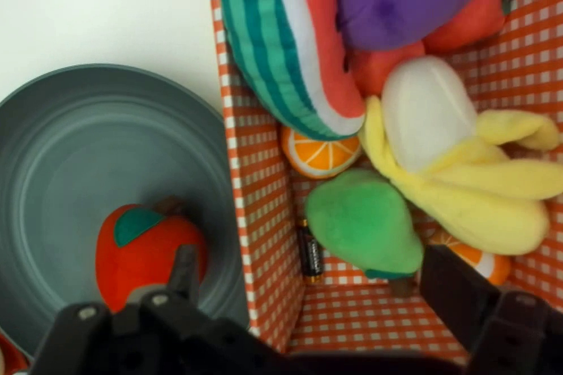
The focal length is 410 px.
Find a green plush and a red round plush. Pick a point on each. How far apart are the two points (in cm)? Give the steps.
Green plush: at (355, 208), depth ≈ 25.2 cm
Red round plush: at (134, 264), depth ≈ 26.2 cm
Offset in the image plane ≈ 14.1 cm
Depth offset = 26.2 − 25.2 = 1.0 cm
Total distance = √(offset in the image plane² + depth offset²) = √(14.1² + 1.0²) = 14.1 cm
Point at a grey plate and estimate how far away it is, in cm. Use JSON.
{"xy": [102, 139], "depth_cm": 32.8}
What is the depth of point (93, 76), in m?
0.296
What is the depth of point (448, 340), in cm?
25.8
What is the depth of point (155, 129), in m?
0.318
